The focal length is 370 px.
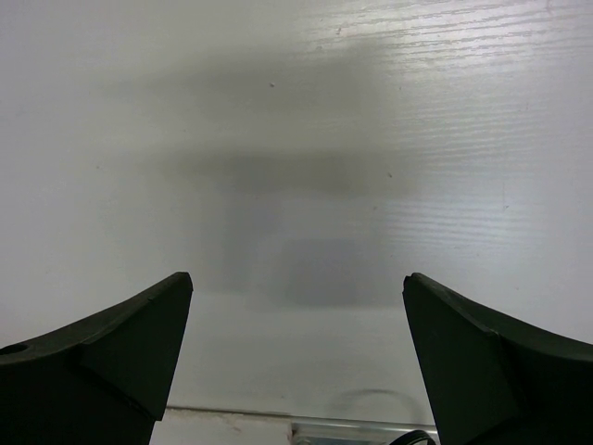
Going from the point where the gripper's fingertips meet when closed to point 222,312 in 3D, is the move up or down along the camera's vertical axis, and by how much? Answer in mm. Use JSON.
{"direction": "down", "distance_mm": 37}

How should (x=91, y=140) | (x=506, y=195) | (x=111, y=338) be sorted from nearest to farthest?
1. (x=111, y=338)
2. (x=506, y=195)
3. (x=91, y=140)

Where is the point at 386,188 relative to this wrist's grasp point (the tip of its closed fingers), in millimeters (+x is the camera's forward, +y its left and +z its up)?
(50, -48, 43)

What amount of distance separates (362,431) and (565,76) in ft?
0.83

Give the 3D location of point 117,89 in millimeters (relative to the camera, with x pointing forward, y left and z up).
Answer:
(201, 104, 77)

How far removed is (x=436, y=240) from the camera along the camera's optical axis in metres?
0.21

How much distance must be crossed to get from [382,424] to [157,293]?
0.22 m

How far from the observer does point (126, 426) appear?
0.09m

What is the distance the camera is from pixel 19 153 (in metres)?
0.23

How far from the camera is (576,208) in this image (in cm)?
18.8

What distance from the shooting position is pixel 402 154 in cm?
19.1

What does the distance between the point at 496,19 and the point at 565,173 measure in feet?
0.27

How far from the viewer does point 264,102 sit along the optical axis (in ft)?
0.63

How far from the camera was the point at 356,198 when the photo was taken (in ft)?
0.67

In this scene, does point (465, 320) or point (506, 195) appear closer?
point (465, 320)

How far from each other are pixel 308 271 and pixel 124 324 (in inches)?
5.63

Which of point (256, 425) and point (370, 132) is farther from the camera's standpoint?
point (256, 425)

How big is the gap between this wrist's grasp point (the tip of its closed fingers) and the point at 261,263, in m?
0.08

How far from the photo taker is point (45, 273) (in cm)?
26.0

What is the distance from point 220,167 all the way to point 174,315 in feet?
0.34

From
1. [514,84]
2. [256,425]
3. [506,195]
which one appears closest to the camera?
[514,84]

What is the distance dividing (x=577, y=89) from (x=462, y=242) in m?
0.09

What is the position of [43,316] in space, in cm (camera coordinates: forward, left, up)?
(27.7, 20.0, -6.9)

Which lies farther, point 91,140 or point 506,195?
point 91,140

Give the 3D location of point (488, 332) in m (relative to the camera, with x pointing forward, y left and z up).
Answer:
(0.086, -0.044, -0.025)

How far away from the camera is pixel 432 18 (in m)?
0.17

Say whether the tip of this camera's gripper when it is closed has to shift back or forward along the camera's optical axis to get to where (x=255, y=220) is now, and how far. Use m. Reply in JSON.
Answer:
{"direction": "forward", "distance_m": 0.070}
